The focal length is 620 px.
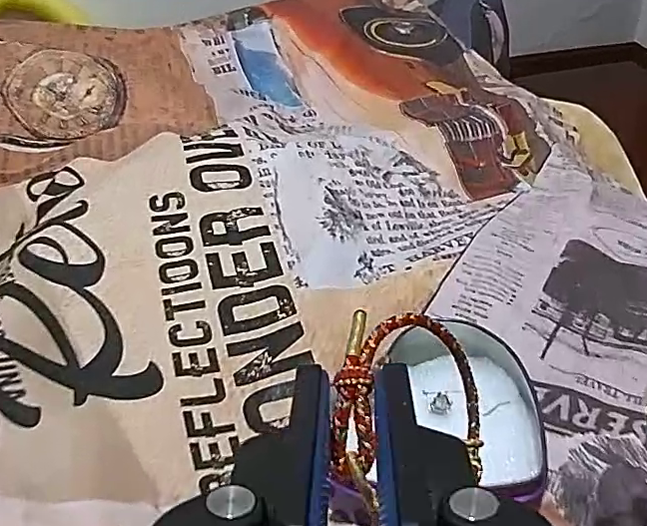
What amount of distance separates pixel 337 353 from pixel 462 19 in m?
1.336

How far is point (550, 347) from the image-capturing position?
0.300m

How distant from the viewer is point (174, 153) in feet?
1.375

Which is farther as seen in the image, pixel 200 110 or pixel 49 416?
pixel 200 110

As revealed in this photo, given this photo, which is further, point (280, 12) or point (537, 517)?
point (280, 12)

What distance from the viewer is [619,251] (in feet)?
1.156

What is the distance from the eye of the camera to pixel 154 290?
33.7 centimetres

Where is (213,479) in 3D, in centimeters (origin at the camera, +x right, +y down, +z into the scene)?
(-4.9, 9.5, 25.4)

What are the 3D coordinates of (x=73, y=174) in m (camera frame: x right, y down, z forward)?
(-0.199, -0.068, 0.457)

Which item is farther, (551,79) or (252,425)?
(551,79)

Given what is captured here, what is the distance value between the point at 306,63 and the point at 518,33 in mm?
1381

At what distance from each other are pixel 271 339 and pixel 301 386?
0.683 ft

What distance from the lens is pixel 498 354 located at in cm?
26.4

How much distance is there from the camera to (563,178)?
0.447 m

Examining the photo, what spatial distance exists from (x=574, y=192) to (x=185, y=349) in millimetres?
292

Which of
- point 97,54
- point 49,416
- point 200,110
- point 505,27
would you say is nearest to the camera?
point 49,416

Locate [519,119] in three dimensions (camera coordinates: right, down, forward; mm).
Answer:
(183, -133, 542)

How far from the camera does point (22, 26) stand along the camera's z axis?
632mm

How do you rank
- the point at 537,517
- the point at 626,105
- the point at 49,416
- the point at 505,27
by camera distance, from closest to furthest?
the point at 537,517 < the point at 49,416 < the point at 505,27 < the point at 626,105

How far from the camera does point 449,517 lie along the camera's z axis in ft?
0.253

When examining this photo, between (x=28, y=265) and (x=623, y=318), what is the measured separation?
343 millimetres

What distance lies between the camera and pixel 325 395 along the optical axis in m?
0.111

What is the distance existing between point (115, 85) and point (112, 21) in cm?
86.2
